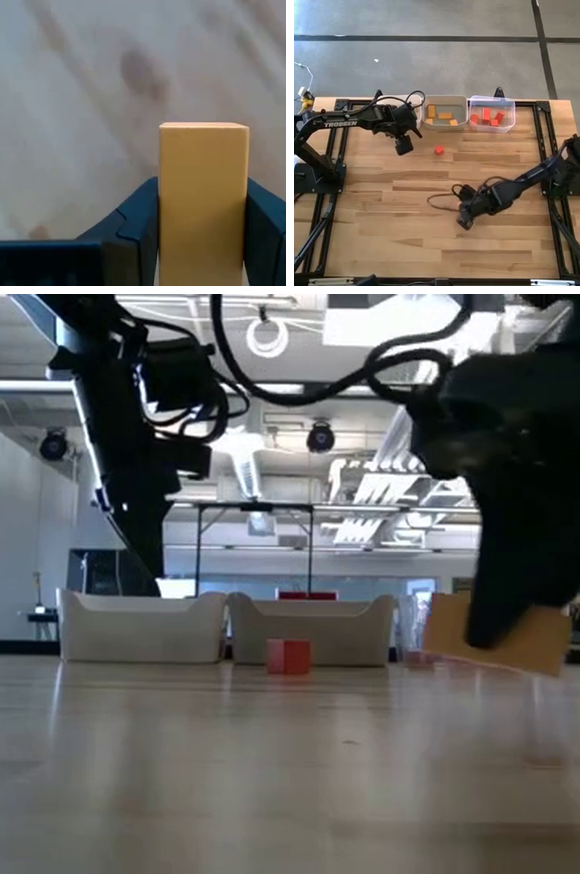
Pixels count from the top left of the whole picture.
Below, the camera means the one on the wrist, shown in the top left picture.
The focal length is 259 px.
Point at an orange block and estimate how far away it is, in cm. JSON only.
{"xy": [204, 198], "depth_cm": 8.4}
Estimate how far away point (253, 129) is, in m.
0.128
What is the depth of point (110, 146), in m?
0.143
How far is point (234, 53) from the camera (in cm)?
13.1
